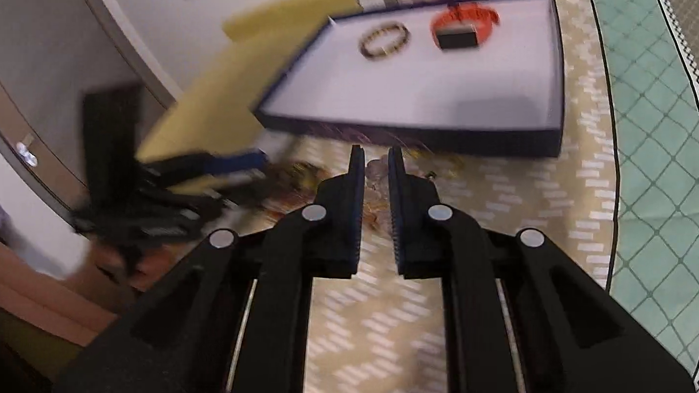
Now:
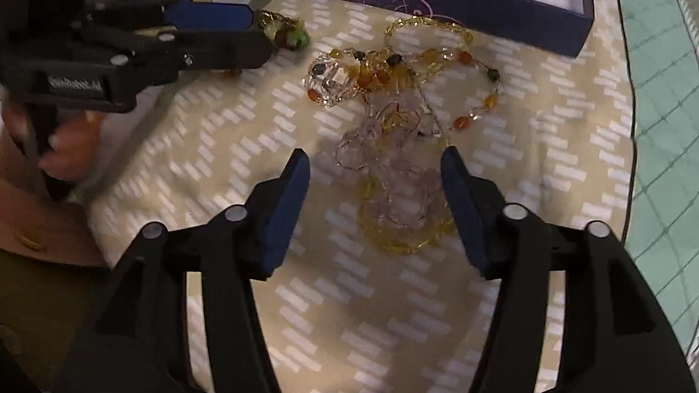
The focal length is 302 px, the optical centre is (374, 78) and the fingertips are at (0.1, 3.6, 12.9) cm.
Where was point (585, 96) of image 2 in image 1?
[566, 194]
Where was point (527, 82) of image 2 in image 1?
[512, 195]
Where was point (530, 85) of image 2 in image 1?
[515, 197]
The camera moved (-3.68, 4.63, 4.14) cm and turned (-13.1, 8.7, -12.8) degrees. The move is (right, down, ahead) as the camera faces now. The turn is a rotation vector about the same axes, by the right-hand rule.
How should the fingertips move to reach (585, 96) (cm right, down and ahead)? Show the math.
Match in image 1: (566, 194)
Lens distortion: noticeable, but triangulation still works here
With the camera's turn undone = (566, 194) rotated by (13.1, -8.7, 12.8) degrees = (478, 144)
Parallax in x = 478 - 585 = -107 px
Pixels from centre = 478 - 374 = 104 px
Depth = (focal length * move right - pixels from centre * move ahead) / parallax = (302 * (-3.68) - 104 * 4.14) / (-107) = (-1111.36 - 430.56) / (-107) = -1541.92 / (-107) = 14.4 cm
Right of the camera ≈ 12.3 cm
Down from the camera ≈ 1.0 cm
From the fingertips = (right, down, depth) - fingertips = (12.3, 1.0, 14.4) - (0.1, 3.6, 12.9) = (12.2, -2.6, 1.5) cm
If I closed now, would that point be between the fingertips? no
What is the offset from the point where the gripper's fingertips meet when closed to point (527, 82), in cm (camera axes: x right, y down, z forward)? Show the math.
Match in image 1: (512, 195)
Lens distortion: noticeable, but triangulation still works here
With the camera's turn undone = (512, 195) rotated by (13.1, -8.7, 12.8) degrees = (435, 137)
Parallax in x = 435 - 527 = -92 px
Pixels from centre = 435 - 374 = 61 px
Depth = (focal length * move right - pixels from centre * move ahead) / parallax = (302 * (-3.68) - 61 * 4.14) / (-92) = (-1111.36 - 252.54) / (-92) = -1363.9 / (-92) = 14.8 cm
Right of the camera ≈ 8.3 cm
Down from the camera ≈ 0.2 cm
From the fingertips = (right, down, depth) - fingertips = (8.3, 0.2, 14.8) - (0.1, 3.6, 12.9) = (8.2, -3.4, 1.9) cm
If I closed now, would that point be between the fingertips? no
